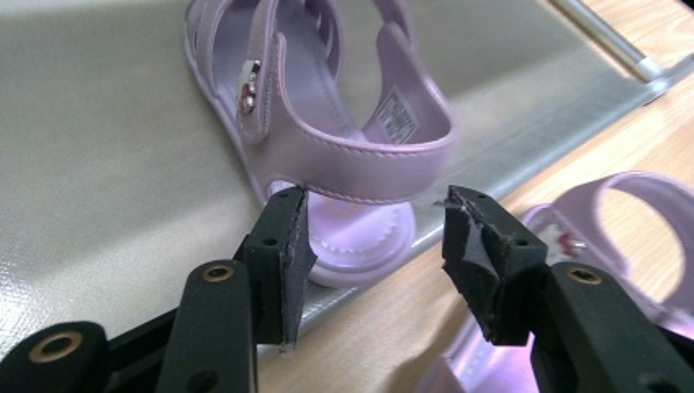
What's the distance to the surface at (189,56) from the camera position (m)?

0.176 m.

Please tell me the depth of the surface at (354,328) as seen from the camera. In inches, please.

5.4 in.

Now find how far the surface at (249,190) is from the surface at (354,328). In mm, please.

72 mm.

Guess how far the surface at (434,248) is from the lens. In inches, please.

6.3 in.

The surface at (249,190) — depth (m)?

0.153 m.

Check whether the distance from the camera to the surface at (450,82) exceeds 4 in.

Yes.

